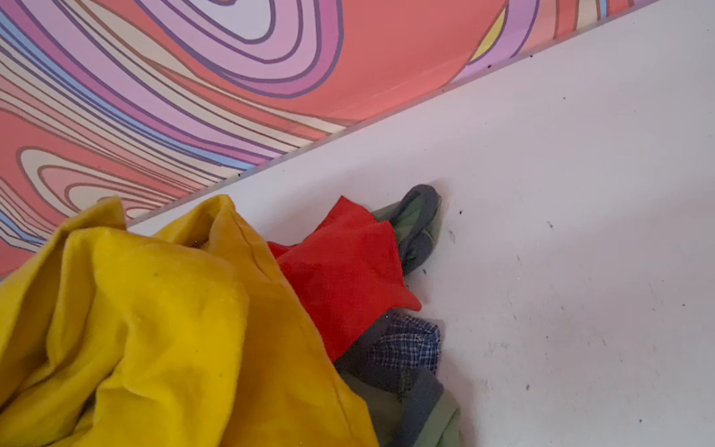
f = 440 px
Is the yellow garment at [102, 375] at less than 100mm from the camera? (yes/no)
no
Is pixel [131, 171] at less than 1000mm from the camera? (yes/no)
yes
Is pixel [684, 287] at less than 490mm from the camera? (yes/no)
yes
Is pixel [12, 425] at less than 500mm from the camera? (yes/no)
yes
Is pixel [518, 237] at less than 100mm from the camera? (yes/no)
no
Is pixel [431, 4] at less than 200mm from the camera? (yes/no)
no
